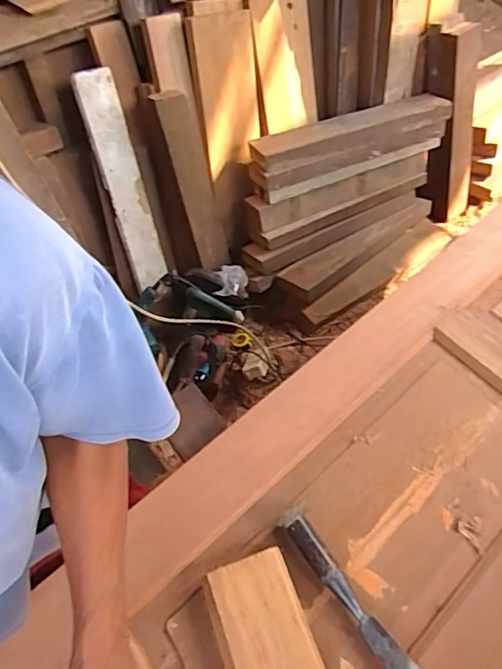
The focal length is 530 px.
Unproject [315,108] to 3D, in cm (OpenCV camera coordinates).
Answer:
(20.8, -72.9, 168.3)

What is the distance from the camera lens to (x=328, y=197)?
1.700 metres

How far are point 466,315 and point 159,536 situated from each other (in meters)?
0.618

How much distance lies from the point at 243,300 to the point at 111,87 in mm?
685

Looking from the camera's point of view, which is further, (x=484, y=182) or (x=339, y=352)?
(x=484, y=182)

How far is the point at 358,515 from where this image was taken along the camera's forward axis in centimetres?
72.1

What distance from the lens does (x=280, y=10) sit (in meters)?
1.514

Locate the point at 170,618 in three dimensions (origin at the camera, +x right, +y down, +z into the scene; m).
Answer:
(-0.098, 0.350, 0.655)

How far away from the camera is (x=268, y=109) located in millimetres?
1631

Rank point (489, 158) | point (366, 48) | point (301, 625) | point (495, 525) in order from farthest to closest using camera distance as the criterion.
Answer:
point (489, 158), point (366, 48), point (495, 525), point (301, 625)

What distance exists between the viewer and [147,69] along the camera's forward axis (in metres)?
1.472

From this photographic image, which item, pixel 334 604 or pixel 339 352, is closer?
pixel 334 604

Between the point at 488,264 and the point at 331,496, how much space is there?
1.774 ft

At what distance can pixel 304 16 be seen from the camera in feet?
5.065

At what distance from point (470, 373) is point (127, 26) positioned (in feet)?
4.106

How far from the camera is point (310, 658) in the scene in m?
0.599

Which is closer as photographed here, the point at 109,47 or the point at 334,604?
the point at 334,604

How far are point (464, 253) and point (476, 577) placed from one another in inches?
22.39

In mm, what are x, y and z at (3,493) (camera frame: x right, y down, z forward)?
(-158, 101, 345)

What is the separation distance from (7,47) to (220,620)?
1358 millimetres

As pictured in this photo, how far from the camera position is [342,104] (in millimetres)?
1722

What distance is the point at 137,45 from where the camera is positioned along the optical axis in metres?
1.430

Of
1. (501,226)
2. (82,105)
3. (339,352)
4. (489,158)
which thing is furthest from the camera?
(489,158)
